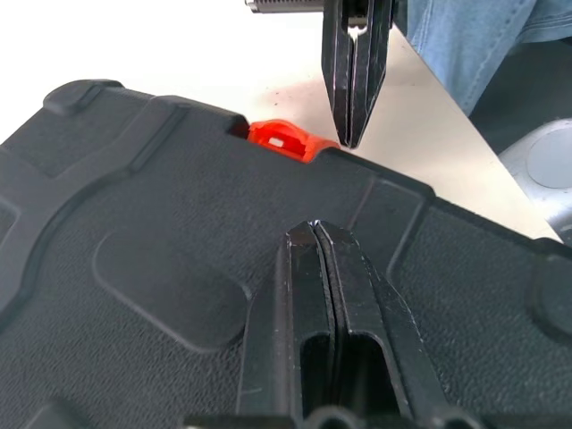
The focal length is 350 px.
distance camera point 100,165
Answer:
It's roughly 13.8 cm from the lens.
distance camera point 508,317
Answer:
It's roughly 9.1 cm from the lens.
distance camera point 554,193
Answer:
It's roughly 30.5 cm from the lens.
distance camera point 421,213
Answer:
It's roughly 11.0 cm from the lens.
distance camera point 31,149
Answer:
It's roughly 15.4 cm from the lens.
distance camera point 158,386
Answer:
It's roughly 9.0 cm from the lens.
